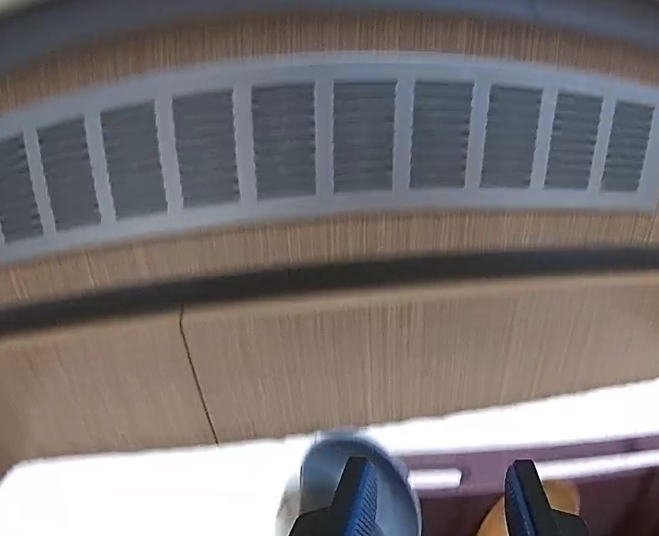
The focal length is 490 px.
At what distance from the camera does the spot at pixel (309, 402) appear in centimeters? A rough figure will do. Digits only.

30

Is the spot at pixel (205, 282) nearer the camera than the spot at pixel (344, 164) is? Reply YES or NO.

NO

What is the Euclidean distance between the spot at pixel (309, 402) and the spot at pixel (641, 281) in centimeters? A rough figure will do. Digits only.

24

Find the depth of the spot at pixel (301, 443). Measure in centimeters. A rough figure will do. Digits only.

30

